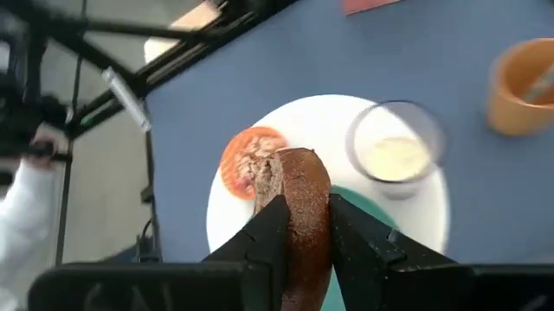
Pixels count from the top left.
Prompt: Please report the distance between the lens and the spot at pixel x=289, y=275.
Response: It's 86 mm away.

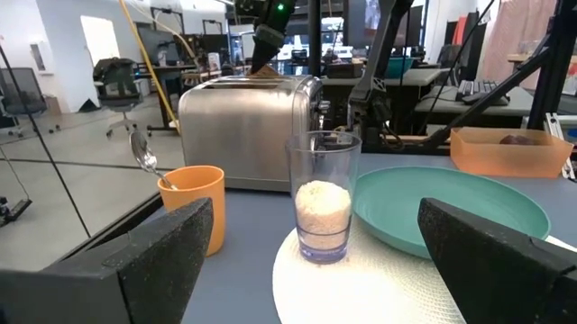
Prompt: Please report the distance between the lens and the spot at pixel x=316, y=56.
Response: It's 1119 mm away.

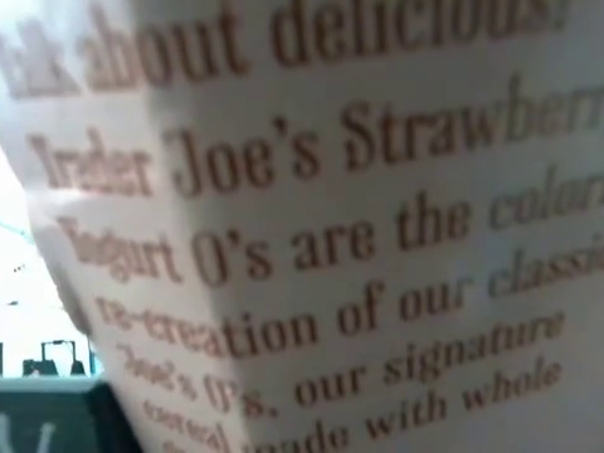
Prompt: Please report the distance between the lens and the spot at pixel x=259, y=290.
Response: It's 30 mm away.

